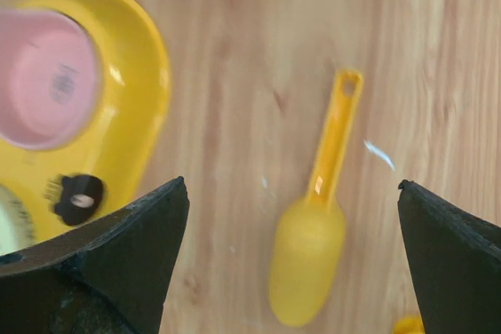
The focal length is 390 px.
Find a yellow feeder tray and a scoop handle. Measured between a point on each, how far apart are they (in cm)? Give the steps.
Yellow feeder tray: at (63, 154), depth ≈ 34.2 cm
Scoop handle: at (348, 81), depth ≈ 31.7 cm
Difference across the image ≈ 26.0 cm
Depth difference = 34.2 - 31.7 = 2.5 cm
Total distance = √(difference across the image² + depth difference²) = √(26.0² + 2.5²) = 26.1 cm
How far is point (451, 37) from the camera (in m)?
0.33
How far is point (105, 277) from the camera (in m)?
0.08
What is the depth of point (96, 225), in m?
0.10
